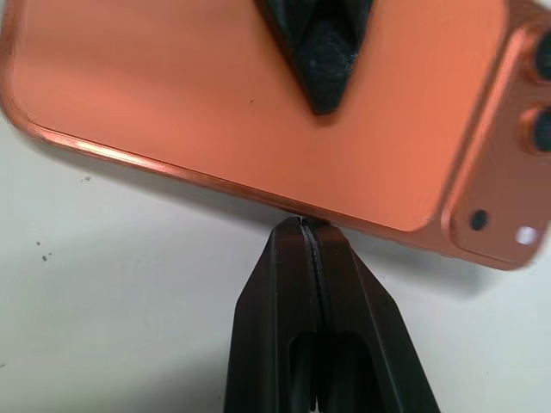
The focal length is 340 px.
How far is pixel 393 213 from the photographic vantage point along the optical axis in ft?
0.333

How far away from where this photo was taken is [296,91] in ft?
0.289

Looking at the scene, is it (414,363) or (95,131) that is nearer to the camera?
(414,363)

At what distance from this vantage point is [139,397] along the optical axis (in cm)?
8.4

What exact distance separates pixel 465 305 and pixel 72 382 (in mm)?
139

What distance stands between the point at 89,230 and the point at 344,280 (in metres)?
0.064

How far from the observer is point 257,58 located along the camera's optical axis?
8.4cm

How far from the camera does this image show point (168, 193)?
9.3 centimetres

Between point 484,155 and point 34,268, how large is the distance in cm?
12.7

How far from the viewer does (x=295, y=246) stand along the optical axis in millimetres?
75

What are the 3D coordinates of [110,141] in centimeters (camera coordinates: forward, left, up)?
(8.0, 3.8, 1.5)

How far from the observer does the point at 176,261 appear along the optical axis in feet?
0.304

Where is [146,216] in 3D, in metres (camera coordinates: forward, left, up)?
(0.092, 0.033, -0.003)

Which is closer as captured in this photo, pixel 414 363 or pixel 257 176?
pixel 414 363

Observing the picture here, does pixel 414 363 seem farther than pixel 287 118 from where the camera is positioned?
No

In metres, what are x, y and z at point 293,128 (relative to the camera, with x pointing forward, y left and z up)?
(0.089, -0.006, 0.020)

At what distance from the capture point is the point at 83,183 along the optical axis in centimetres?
8.6

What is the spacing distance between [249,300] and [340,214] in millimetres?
42

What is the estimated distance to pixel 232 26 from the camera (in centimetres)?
8.1

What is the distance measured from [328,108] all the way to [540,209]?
78 mm

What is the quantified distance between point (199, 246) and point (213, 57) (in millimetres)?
50
